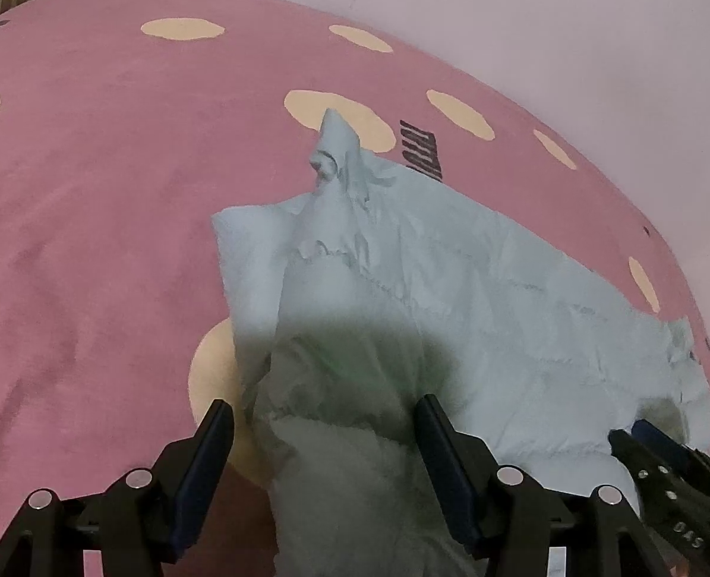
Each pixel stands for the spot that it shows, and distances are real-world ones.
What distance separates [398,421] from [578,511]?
7.3cm

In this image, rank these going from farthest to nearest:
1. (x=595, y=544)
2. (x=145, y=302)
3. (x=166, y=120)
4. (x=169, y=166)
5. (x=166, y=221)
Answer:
(x=166, y=120), (x=169, y=166), (x=166, y=221), (x=145, y=302), (x=595, y=544)

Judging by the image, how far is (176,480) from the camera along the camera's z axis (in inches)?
2.72

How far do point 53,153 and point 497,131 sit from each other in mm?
522

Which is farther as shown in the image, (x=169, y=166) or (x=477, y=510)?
(x=169, y=166)

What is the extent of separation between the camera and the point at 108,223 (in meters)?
0.156

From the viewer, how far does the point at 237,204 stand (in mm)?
198

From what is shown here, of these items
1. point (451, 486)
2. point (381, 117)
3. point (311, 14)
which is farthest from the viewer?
point (311, 14)

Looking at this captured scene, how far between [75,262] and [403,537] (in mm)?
183

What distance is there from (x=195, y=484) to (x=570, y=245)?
42.6 centimetres

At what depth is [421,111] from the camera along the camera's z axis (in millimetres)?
395

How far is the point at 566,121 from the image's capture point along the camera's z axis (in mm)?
678

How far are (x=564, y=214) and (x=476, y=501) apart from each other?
44.5cm

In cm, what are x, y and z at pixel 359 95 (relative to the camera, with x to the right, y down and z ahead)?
(0.8, -20.4, 35.1)

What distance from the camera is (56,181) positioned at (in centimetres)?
15.4

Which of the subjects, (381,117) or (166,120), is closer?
(166,120)

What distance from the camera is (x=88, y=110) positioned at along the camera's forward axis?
19.6 centimetres

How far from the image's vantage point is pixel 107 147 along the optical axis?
0.601 feet

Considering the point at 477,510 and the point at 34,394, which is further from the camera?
the point at 34,394

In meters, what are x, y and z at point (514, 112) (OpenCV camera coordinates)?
(0.314, -0.344, 0.607)

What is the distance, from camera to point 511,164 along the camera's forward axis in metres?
0.420

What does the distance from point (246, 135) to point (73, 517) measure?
248 millimetres

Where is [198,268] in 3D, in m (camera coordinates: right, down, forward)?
(-0.074, -0.010, 0.164)
